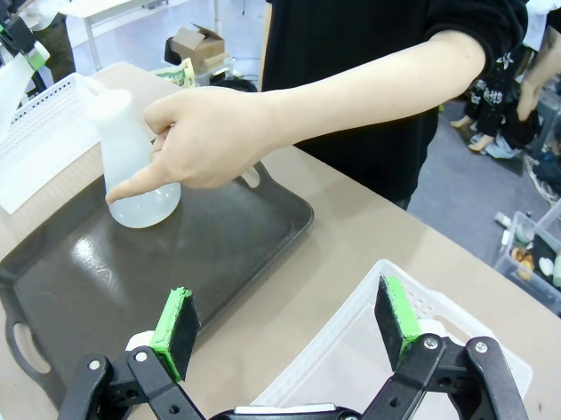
Looking at this photo, what's the depth of the tray at (191, 261)?
38.2 centimetres
Give me the depth of point (24, 99).
154.0 centimetres
Tell me if point (207, 145) is nearer to the camera than 52 centimetres. (Y/N)
Y
Roughly how far is point (541, 72) from point (338, 119) in the actual scene?
206.3 centimetres
the depth at point (541, 72)?
137.7 centimetres
In this picture, how far from the camera is point (97, 381)?
7.7 centimetres
